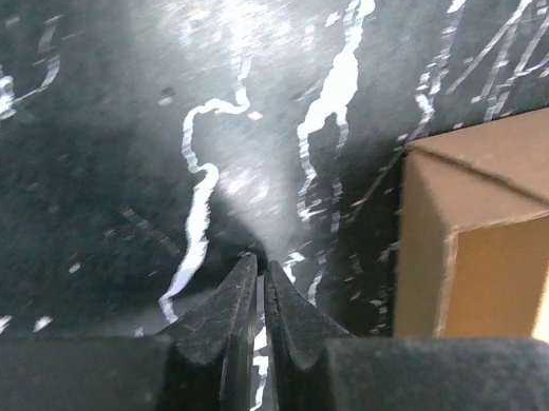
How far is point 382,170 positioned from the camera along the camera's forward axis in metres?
0.155

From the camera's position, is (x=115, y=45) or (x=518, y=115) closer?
(x=115, y=45)

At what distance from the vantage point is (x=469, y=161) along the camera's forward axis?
0.423 feet

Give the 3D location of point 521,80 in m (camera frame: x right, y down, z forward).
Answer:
(0.095, -0.048, 0.162)

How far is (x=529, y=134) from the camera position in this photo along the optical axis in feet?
0.474

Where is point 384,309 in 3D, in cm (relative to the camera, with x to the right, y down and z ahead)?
(5.0, 4.7, 18.6)

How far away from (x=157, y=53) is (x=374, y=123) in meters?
0.075

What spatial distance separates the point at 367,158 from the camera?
0.150m

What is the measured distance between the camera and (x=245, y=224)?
0.142m

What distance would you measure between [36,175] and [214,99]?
0.178ft

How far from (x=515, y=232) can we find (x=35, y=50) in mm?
132

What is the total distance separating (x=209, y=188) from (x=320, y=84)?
0.158 ft

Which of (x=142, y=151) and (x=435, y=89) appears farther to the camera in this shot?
(x=435, y=89)

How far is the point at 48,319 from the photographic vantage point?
0.129 metres

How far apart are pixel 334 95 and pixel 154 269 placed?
82 mm

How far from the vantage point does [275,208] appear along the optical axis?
0.473 feet

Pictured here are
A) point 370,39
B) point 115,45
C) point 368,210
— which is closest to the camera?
point 115,45

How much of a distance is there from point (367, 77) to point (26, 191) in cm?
10.9

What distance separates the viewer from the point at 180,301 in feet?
0.475

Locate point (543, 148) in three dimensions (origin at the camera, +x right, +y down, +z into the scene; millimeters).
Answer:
(85, -18, 132)

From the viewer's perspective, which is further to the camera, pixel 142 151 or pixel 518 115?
pixel 518 115

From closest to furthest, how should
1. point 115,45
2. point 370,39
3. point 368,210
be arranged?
point 115,45 → point 370,39 → point 368,210

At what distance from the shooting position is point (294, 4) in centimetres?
12.0
